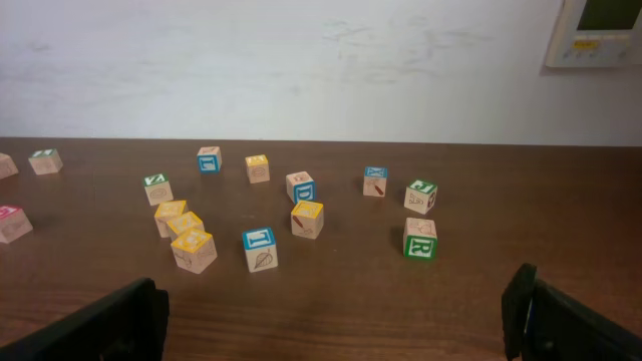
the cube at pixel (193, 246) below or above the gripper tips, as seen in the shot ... above
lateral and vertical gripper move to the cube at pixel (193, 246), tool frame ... left: 0.127 metres and down: 0.125 metres
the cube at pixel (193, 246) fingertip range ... 0.265 metres
